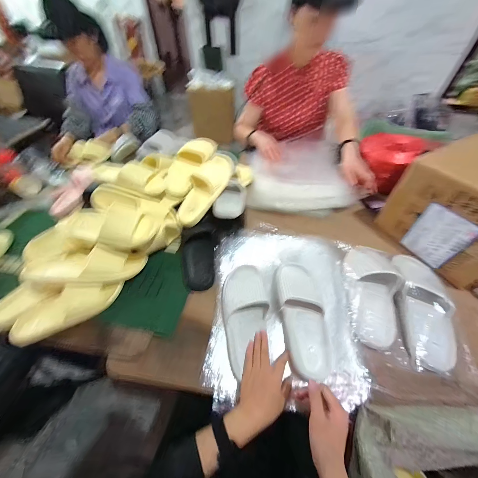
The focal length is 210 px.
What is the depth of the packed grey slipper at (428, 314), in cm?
51.9
